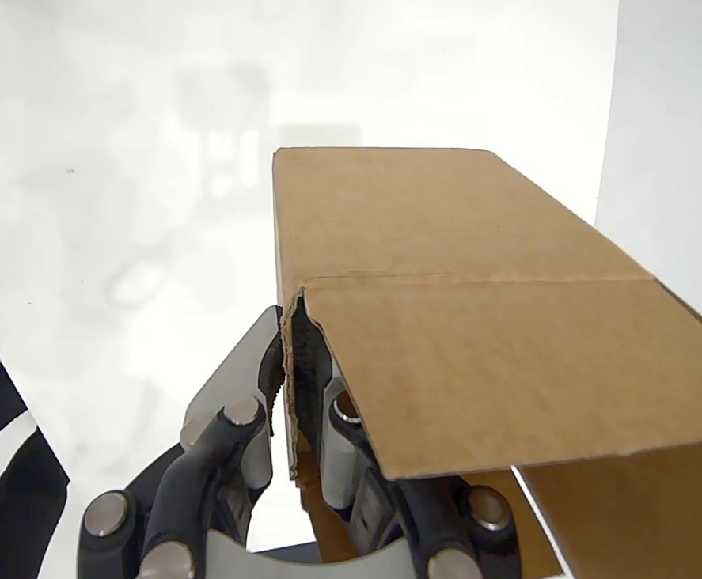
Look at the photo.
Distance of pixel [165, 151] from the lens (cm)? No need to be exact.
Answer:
29 centimeters
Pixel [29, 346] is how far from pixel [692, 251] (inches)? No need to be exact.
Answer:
66 inches
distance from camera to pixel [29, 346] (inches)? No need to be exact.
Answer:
13 inches
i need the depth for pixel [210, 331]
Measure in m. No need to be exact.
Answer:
0.35 meters
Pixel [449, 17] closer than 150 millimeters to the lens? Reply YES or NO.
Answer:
NO
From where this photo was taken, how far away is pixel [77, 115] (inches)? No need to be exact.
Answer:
11 inches
